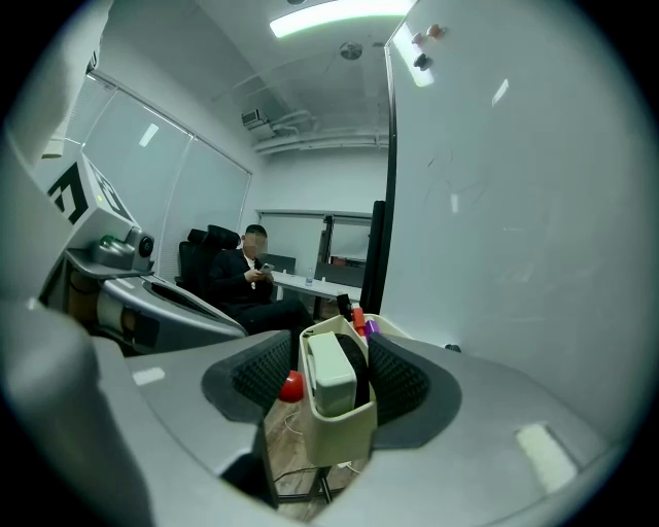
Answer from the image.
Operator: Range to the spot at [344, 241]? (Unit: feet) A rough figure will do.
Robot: 8
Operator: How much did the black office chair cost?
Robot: Can't tell from the photo.
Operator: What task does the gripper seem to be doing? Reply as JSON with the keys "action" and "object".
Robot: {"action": "gripping or moving", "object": "cream-coloured holder with several items in it"}
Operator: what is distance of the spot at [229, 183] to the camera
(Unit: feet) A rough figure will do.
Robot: 6
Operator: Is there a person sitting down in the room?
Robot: Yes, there is.
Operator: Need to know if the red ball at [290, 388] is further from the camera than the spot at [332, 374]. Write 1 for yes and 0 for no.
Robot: 1
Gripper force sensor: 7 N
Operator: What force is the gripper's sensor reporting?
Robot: The gripper force sensor reads 7 N.
